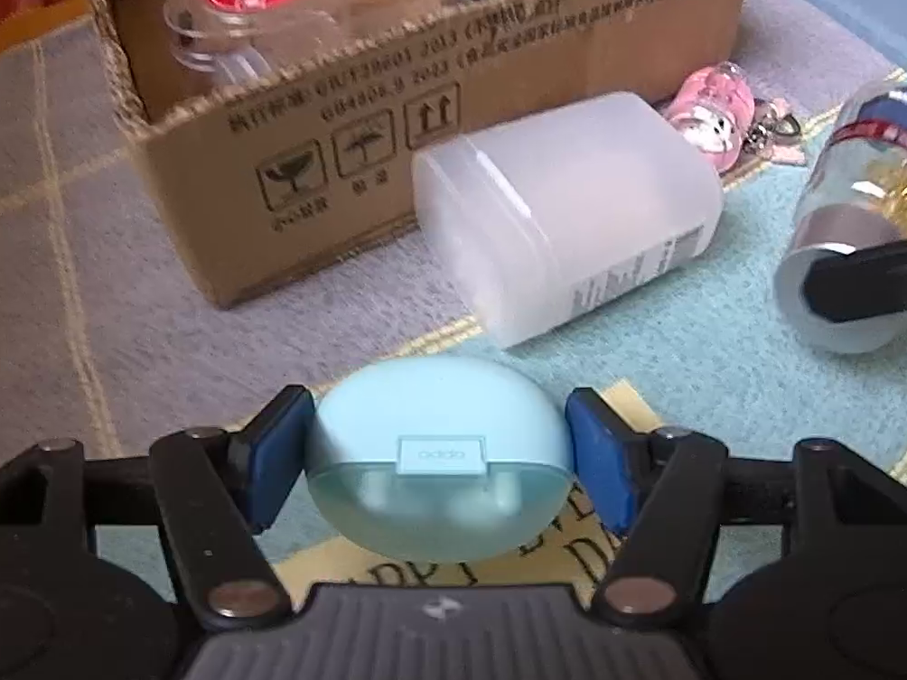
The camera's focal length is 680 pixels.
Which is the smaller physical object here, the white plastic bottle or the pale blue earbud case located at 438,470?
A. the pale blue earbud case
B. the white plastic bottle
A. the pale blue earbud case

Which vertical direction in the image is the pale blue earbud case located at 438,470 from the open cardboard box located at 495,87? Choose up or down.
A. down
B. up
A. down

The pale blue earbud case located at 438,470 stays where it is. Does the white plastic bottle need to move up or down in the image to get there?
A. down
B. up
A. down

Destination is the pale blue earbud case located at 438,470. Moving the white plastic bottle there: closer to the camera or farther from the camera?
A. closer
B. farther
A. closer

